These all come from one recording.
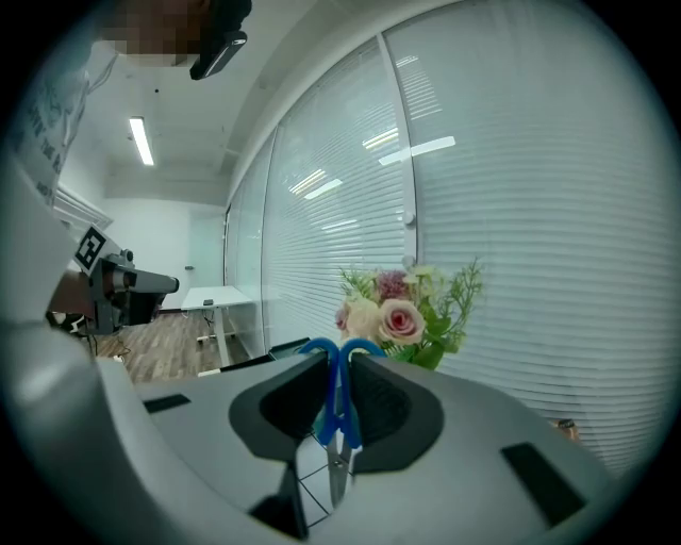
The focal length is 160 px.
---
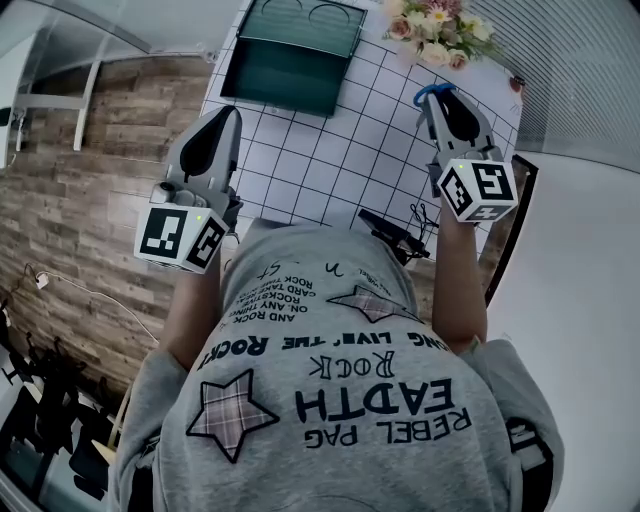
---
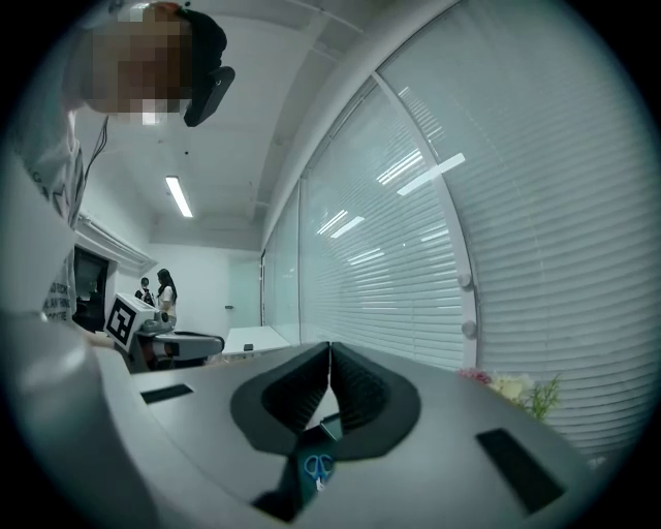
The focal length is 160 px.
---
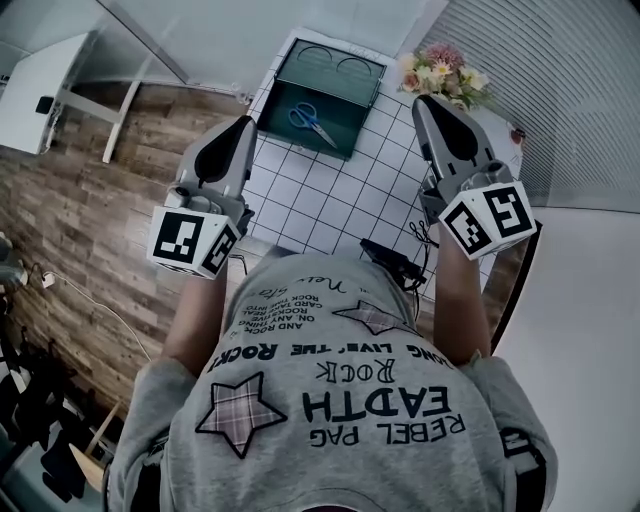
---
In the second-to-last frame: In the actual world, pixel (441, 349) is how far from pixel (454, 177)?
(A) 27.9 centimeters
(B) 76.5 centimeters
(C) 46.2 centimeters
C

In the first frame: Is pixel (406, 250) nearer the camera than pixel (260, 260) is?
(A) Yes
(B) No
A

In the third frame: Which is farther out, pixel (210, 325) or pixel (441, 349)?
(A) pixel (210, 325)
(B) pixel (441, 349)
A

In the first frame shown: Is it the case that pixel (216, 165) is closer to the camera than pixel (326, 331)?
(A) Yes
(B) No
B

